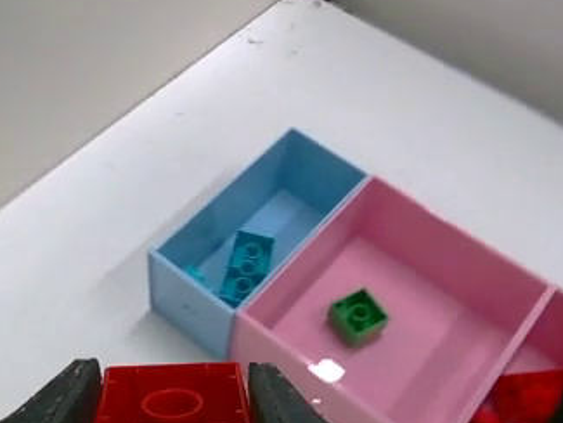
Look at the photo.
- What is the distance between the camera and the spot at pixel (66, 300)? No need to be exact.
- Approx. 50 cm.
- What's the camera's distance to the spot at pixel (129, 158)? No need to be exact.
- Approx. 60 cm.
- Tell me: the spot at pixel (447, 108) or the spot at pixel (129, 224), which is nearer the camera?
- The spot at pixel (129, 224).
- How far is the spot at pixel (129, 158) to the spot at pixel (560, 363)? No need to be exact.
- Approx. 39 cm.
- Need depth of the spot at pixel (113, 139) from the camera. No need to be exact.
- Approx. 61 cm.
